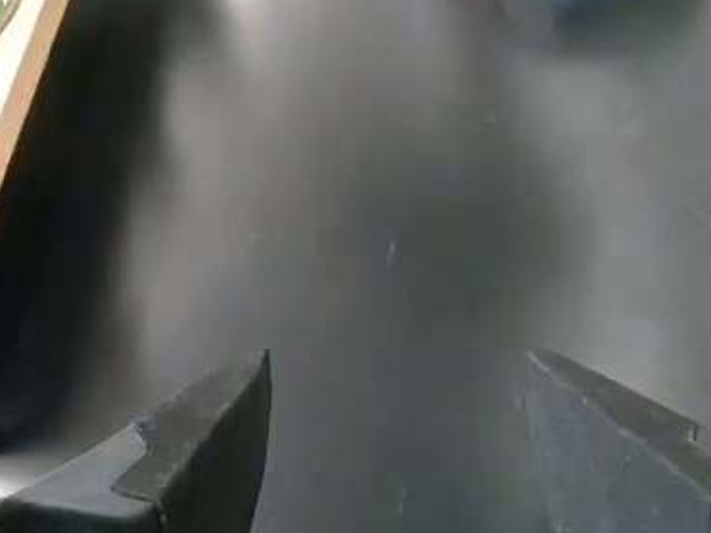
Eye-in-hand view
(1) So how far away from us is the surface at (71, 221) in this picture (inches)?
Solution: 10.4 inches
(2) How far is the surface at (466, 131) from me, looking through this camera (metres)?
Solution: 0.217 metres
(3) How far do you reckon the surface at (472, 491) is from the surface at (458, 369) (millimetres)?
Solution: 34 millimetres
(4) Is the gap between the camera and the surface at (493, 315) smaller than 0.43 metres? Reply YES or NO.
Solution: YES
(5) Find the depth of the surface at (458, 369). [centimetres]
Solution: 18.2 centimetres
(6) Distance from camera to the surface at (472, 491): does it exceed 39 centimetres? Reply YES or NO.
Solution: NO
